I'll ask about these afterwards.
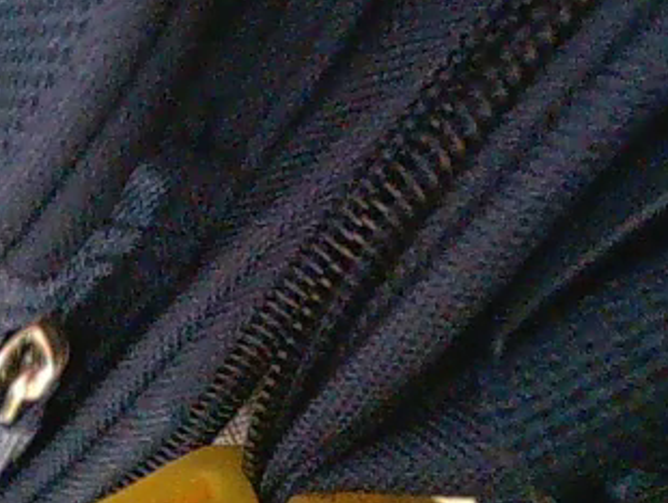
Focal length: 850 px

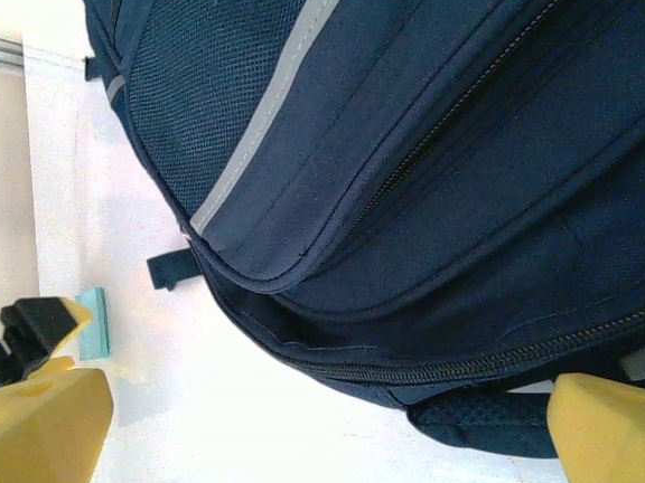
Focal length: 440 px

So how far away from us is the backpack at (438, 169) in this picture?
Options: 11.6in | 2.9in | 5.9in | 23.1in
5.9in
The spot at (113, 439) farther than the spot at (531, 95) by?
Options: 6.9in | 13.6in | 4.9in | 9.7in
13.6in
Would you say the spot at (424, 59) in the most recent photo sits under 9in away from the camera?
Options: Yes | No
Yes
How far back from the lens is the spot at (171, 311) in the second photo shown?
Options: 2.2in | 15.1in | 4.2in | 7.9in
15.1in
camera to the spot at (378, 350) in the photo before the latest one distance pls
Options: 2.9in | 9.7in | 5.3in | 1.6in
2.9in
